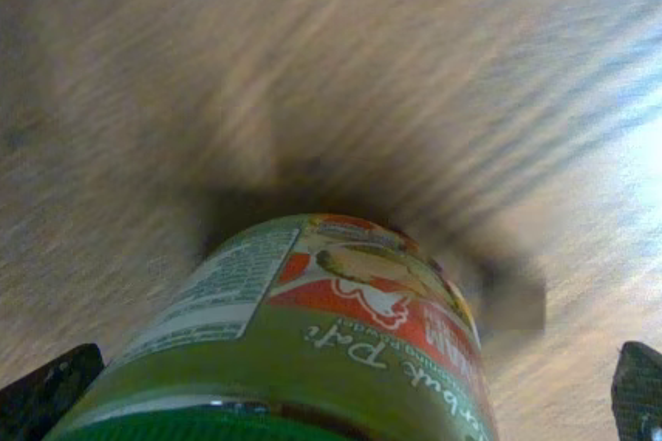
Fingers up or down in cam image for the green-lidded jar at pixel (302, 364): up
